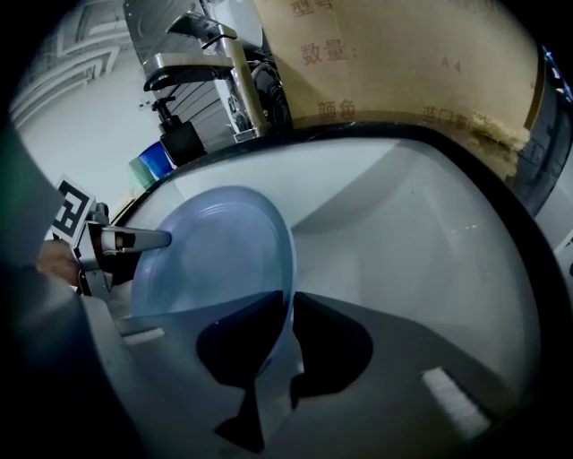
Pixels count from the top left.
how much further is pixel x=201, y=158 than pixel x=382, y=170 from the cam
Answer:
6 centimeters
Give me the range from the camera to pixel x=239, y=148.
Answer:
14 centimeters
Quick sanity check: pixel x=355, y=250 more than 30 centimeters out from the camera? (yes/no)
Answer:
No
What's the camera depth reading for pixel x=293, y=144?
Answer:
13 centimeters
what depth is pixel x=190, y=177 at
Answer:
22 centimeters
What is the distance between the camera and pixel x=346, y=199?
Answer:
15 centimeters
Checking: how far is pixel x=293, y=144 from pixel x=201, y=158?
Answer:
14 centimeters
